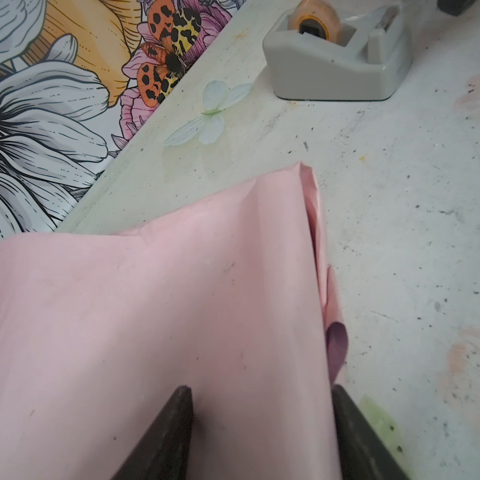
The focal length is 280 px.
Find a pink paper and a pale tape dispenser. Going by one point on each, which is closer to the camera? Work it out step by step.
Pink paper: pixel (199, 300), depth ≈ 11.3 cm
Pale tape dispenser: pixel (336, 56), depth ≈ 22.2 cm
Depths: 11.3 < 22.2
Closer to the camera: pink paper
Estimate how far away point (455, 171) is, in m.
0.17
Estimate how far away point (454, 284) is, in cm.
14.6
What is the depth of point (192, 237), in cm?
12.8
